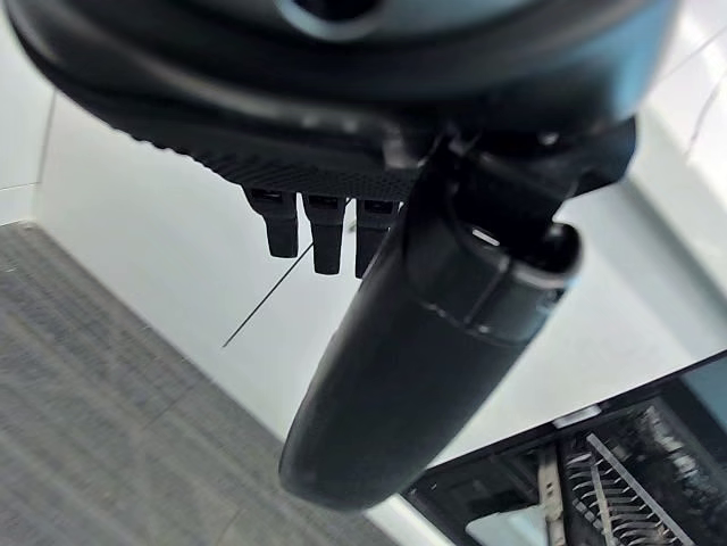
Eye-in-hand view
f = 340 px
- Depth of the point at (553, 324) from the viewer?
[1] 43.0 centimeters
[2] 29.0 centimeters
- 1
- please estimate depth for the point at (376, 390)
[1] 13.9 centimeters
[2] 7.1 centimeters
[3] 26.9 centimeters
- 2
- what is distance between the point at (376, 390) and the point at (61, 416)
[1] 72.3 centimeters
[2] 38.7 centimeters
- 1
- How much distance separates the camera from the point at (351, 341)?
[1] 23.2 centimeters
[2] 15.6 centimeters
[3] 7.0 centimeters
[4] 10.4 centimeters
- 3
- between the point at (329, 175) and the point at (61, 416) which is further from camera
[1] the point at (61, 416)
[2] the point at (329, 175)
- 1
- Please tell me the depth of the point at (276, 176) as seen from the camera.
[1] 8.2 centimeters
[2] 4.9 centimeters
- 1
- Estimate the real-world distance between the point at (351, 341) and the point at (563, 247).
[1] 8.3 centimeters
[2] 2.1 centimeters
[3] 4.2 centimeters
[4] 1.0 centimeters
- 3
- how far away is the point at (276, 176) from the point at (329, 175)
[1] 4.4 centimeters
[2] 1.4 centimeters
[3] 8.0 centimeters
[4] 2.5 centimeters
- 2
